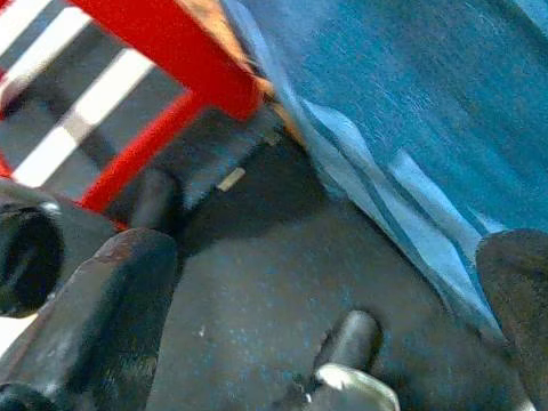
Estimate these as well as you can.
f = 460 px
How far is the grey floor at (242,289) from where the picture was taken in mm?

around 655 mm

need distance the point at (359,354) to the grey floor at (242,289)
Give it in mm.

around 191 mm

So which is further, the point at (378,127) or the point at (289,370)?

the point at (289,370)

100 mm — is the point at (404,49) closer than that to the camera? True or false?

false

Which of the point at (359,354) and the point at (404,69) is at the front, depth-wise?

the point at (404,69)

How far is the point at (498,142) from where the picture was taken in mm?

around 180 mm

